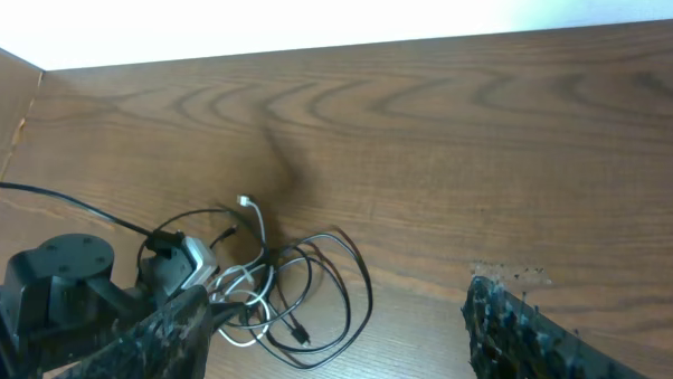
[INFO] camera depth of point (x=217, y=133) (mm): 624
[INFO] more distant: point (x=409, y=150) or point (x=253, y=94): point (x=253, y=94)
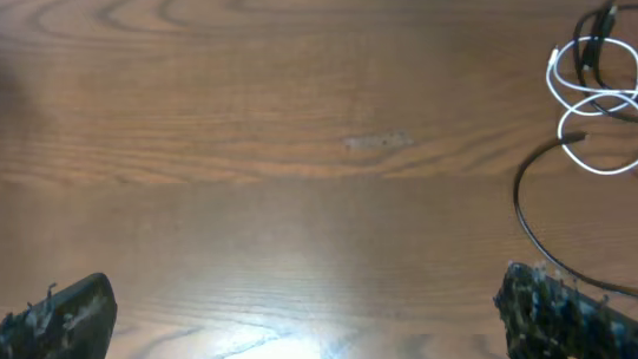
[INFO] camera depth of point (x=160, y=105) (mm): 505
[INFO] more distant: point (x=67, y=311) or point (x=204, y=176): point (x=204, y=176)
